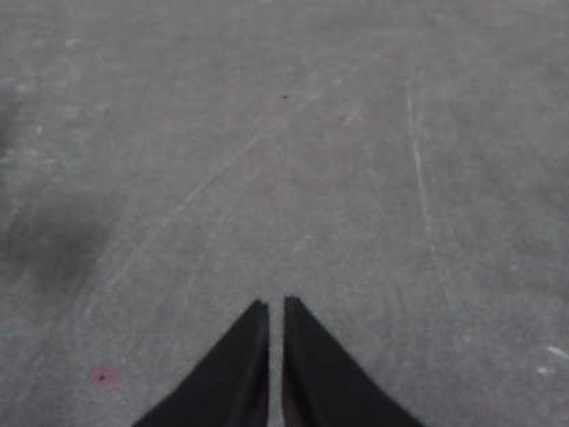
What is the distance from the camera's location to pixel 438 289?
0.987 feet

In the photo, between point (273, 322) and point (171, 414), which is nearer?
point (171, 414)

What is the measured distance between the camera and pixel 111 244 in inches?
12.10

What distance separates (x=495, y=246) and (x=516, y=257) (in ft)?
0.04

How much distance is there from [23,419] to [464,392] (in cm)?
17.0

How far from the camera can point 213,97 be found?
43.9 cm

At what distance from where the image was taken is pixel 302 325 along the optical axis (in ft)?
0.36

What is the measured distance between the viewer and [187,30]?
21.11 inches

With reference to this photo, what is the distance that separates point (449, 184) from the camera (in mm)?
373

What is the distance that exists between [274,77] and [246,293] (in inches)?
9.26

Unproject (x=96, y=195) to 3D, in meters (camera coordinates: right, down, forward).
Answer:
(-0.104, -0.010, 0.338)

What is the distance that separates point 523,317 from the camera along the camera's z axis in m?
0.29

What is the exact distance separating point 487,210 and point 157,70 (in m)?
0.27

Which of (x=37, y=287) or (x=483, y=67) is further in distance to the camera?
(x=483, y=67)

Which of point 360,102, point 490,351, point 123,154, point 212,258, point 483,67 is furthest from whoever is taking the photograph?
point 483,67

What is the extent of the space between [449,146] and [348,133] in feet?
0.22

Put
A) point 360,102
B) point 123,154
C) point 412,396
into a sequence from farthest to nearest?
point 360,102 → point 123,154 → point 412,396

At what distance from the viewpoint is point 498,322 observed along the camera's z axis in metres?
0.29

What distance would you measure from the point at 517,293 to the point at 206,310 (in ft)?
0.49

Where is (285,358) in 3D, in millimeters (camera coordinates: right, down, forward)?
(0, 24, 106)

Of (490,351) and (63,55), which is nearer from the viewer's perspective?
(490,351)

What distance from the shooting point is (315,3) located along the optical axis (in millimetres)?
620

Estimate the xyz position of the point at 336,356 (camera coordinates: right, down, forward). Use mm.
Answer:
(8, 22, 98)
